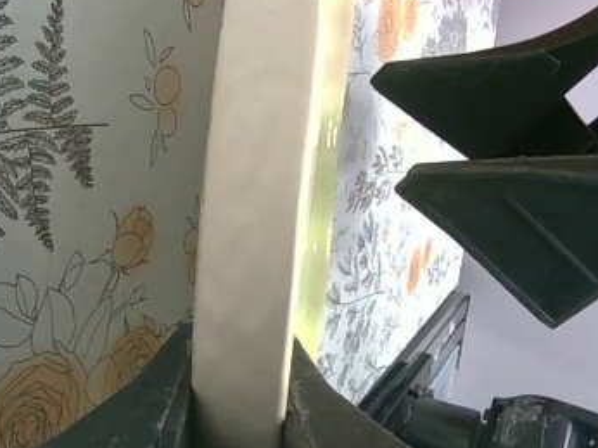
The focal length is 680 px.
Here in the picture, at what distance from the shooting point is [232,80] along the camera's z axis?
94 mm

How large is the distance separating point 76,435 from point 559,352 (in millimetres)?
781

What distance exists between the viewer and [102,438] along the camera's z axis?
0.269 feet

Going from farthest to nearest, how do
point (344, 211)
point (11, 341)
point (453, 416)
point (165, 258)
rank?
point (453, 416)
point (344, 211)
point (165, 258)
point (11, 341)

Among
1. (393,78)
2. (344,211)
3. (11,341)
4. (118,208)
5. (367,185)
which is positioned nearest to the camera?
(11,341)

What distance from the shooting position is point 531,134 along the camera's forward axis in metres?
0.336

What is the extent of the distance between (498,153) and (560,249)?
103 millimetres

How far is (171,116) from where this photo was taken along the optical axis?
19.4 cm

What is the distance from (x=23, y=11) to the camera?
138 millimetres

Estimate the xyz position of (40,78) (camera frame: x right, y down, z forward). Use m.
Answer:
(-0.056, -0.032, 0.145)

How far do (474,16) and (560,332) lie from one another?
38.2 centimetres

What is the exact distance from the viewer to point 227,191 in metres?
0.095

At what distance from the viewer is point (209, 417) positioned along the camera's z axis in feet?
0.331

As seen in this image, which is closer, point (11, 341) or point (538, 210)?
point (11, 341)

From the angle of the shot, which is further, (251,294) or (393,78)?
(393,78)

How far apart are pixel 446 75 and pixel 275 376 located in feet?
0.811

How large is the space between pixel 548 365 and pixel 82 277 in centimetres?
72.6

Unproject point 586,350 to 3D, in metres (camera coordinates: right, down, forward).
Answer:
(0.318, 0.141, 0.772)

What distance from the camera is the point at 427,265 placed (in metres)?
0.581

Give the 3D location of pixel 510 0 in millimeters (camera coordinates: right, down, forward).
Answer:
(216, -228, 728)

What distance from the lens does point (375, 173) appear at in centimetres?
39.6

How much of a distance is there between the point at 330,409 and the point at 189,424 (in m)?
0.021
